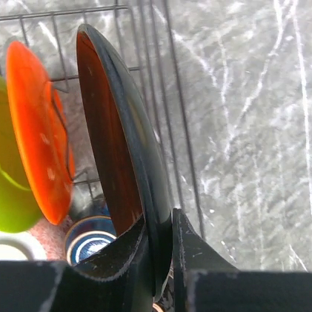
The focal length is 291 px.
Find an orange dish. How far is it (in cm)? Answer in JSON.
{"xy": [37, 133], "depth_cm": 19.0}
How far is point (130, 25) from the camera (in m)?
0.315
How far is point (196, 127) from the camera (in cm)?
34.8
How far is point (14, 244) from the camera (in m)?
0.258
